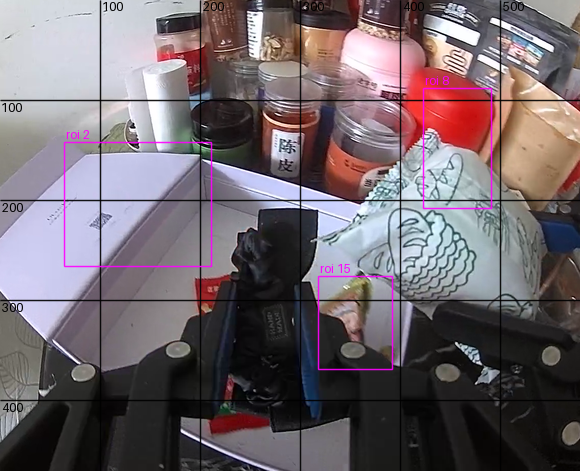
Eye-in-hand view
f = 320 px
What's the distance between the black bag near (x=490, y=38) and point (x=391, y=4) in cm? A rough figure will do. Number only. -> 14
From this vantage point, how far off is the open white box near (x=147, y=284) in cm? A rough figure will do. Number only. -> 27
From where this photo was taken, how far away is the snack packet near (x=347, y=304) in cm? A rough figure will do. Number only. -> 22
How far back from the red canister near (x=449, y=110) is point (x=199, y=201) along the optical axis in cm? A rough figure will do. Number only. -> 6
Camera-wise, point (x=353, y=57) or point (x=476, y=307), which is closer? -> point (x=476, y=307)
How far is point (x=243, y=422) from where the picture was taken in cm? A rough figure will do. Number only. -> 20
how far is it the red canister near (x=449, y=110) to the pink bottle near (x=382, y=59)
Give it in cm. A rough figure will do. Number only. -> 10
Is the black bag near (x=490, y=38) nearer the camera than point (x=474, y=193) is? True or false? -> false
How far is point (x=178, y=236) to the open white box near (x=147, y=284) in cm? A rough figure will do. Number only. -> 6
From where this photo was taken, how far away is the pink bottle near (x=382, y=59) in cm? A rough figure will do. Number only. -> 31
